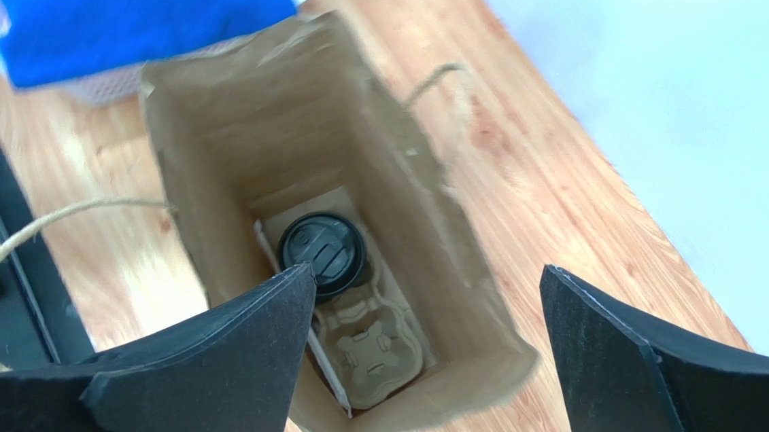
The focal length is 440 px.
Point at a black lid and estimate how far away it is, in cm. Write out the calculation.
Location: (321, 240)
Endpoints: (292, 223), (356, 280)
Size in pixels = √((356 - 292)² + (280 - 223)²) = 86 px
Real size ≈ 8.7 cm
Depth = focal length · real size / size in pixels = 440 · 8.7 / 86 = 44.5 cm
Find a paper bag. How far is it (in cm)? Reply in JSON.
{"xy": [279, 122], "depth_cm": 37.2}
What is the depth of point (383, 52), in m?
0.67
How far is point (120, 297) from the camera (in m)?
0.49
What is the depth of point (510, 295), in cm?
57.7
